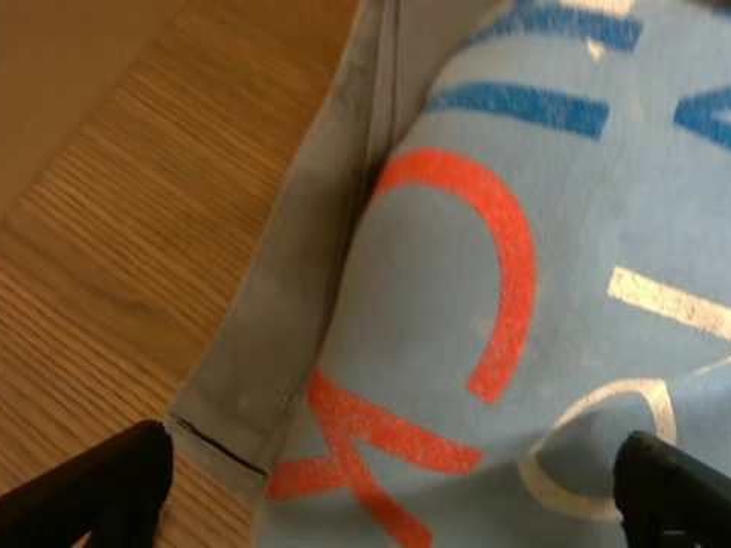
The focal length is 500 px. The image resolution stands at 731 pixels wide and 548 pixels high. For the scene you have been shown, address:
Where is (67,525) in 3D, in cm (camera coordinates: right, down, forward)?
(-4.0, 3.4, 6.9)

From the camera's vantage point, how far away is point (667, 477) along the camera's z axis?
7.5 centimetres

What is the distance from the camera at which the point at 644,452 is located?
83 mm

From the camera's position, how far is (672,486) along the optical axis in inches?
2.92

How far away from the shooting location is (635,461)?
0.281 ft

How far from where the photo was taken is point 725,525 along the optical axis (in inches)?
2.46

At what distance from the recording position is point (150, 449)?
91 millimetres

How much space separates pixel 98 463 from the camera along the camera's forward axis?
0.251ft

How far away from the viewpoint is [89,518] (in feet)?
0.243

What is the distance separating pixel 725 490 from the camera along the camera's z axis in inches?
2.57
